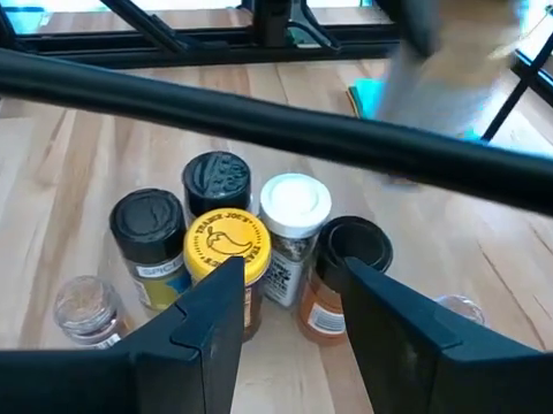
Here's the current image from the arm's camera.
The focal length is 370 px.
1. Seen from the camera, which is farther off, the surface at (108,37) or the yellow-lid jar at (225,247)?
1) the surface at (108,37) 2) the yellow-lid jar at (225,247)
1
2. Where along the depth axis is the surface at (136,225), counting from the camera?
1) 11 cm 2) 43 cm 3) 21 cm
3
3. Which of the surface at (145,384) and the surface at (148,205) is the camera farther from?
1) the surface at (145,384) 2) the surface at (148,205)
2
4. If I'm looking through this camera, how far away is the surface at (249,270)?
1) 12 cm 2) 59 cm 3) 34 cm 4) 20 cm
4
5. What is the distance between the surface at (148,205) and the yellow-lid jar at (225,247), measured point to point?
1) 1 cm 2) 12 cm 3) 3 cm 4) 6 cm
4
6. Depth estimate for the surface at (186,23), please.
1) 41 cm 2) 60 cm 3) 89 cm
2
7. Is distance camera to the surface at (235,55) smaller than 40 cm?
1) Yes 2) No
2
